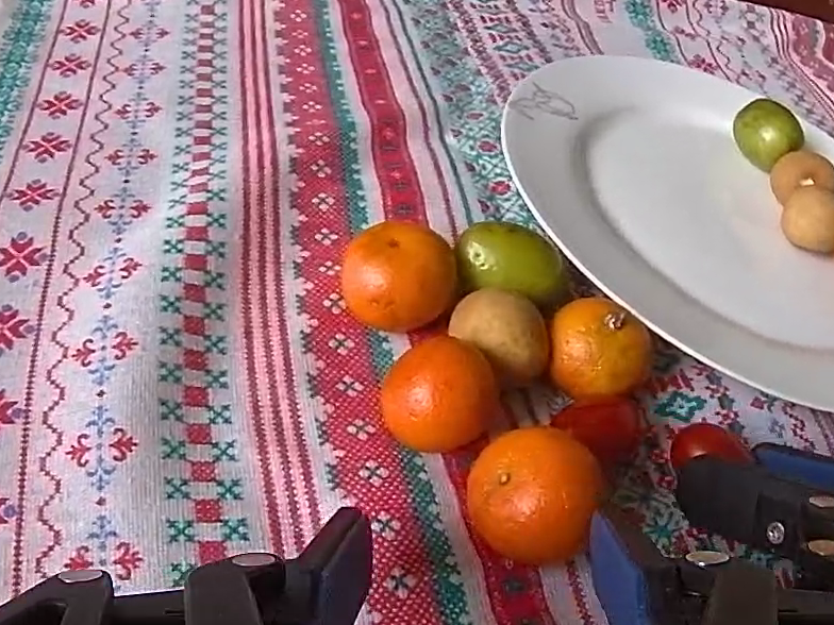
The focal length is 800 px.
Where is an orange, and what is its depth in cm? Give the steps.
Location: (536, 485)
Edges: (508, 559), (556, 429)
Size in the image = √((556 − 508)² + (559 − 429)²) = 139 px
Physical size ≈ 3.2 cm
Distance from the camera = focal length × physical size / size in the image = 800 × 3.2 / 139 = 18.4 cm
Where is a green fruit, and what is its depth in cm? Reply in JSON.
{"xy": [766, 130], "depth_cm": 31.9}
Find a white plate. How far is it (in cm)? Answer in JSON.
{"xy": [631, 168], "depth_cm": 30.3}
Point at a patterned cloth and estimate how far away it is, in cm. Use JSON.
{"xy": [57, 326], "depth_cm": 19.6}
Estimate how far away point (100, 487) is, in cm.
16.8
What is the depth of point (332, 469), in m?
0.19
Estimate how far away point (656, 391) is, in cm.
23.7
